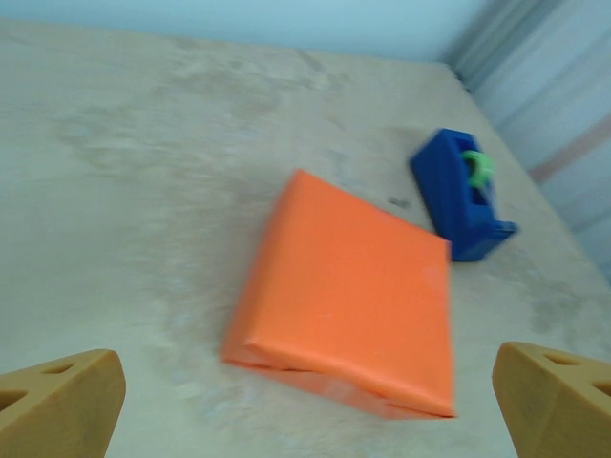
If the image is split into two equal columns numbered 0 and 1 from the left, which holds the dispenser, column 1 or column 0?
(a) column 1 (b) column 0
(a)
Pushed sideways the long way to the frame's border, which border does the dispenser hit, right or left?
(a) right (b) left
(b)
